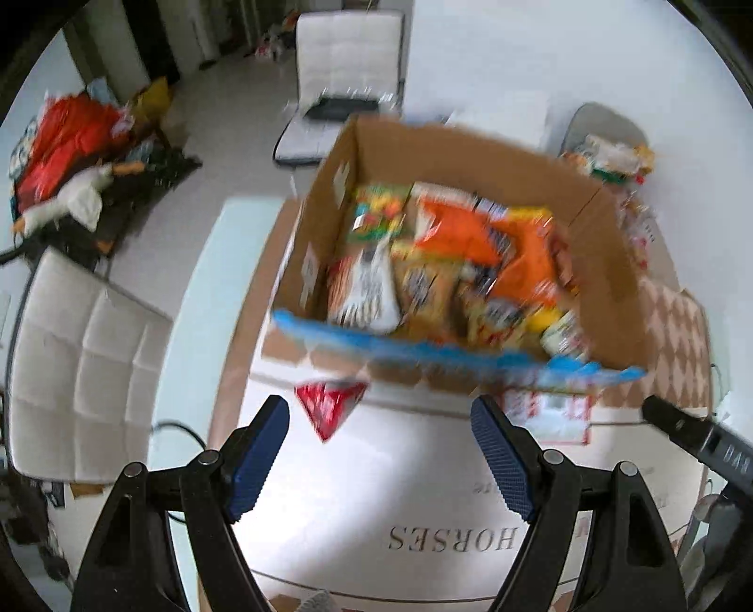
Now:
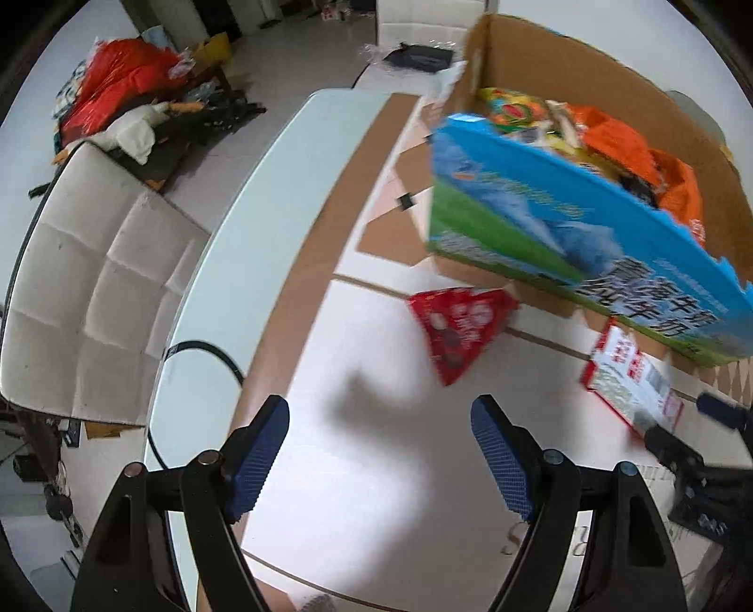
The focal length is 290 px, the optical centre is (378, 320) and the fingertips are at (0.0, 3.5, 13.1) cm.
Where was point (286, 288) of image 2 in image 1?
[221, 385]
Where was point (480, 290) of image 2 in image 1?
[329, 386]
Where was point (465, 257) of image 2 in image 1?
[333, 351]
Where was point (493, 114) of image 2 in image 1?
[354, 228]
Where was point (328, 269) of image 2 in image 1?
[245, 370]
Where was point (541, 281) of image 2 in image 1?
[389, 360]
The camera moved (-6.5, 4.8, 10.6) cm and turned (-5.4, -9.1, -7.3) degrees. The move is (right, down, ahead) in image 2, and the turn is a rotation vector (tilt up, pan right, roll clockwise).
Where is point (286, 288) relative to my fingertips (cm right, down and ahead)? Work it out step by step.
Match in image 1: (221, 385)
Lens distortion: too large to triangulate
Estimated depth ≈ 20.3 cm
Right of the camera ≈ -6.7 cm
Down from the camera ≈ -2.3 cm
From the fingertips = (right, down, depth) − fingertips = (-6.7, -2.3, 20.3) − (0.0, 3.5, 13.1) = (-6.7, -5.8, 7.2) cm
Would the fingertips close on that exact spot? no
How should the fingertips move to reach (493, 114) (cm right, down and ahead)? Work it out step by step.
Match in image 1: (354, 228)
Lens distortion: too large to triangulate
Estimated depth ≈ 19.5 cm
Right of the camera ≈ 10.2 cm
Down from the camera ≈ -18.3 cm
From the fingertips = (right, down, depth) − fingertips = (10.2, -18.3, 19.5) − (0.0, 3.5, 13.1) = (10.2, -21.8, 6.4) cm
Would the fingertips close on that exact spot? no
